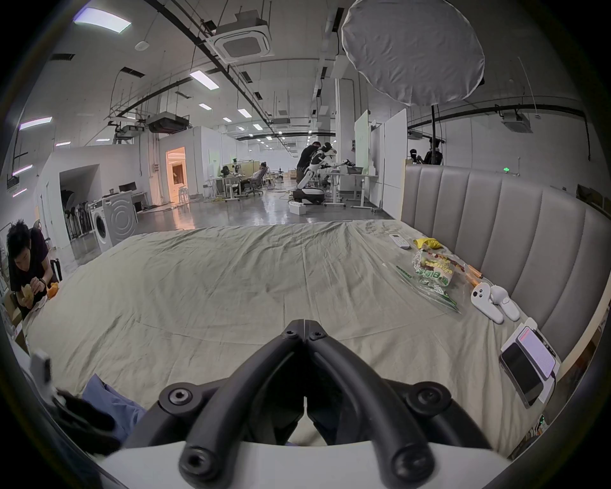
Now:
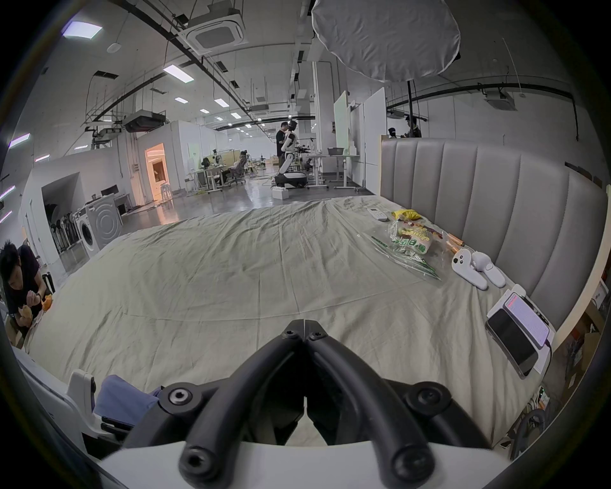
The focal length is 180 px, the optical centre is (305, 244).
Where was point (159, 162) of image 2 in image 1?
[179, 165]
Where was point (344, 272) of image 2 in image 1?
[369, 301]
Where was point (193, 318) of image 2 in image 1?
[213, 338]
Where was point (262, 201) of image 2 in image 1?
[278, 214]
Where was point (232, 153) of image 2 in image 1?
[252, 164]
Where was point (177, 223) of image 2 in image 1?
[195, 231]
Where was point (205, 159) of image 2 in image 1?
[225, 167]
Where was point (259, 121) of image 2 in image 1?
[279, 134]
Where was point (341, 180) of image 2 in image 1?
[358, 199]
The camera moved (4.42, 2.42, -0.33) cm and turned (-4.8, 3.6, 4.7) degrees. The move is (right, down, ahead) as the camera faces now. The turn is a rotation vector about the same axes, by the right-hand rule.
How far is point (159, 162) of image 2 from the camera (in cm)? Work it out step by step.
Same point in image 1: (179, 165)
Lens distortion: too large to triangulate
Depth by eye ≈ 519.2 cm
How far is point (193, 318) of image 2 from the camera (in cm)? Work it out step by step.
Same point in image 1: (213, 338)
Lens distortion: too large to triangulate
Depth by eye ≈ 30.4 cm
